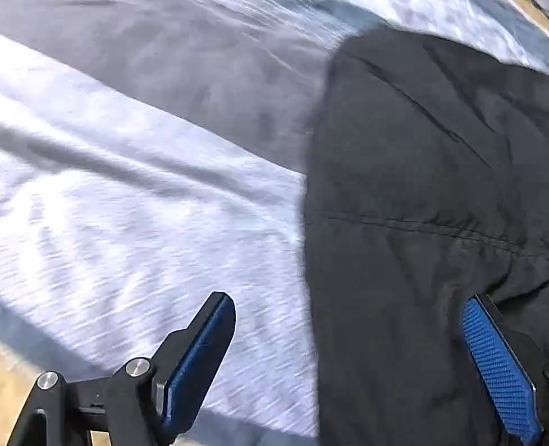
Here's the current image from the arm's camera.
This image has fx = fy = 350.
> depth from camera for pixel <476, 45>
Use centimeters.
44.1 centimeters
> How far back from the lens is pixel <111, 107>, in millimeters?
212 millimeters
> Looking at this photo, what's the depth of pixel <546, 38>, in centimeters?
70.1 centimeters
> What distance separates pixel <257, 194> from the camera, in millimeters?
228 millimeters
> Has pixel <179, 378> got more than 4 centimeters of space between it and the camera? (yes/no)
Yes
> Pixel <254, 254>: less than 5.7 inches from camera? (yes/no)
No
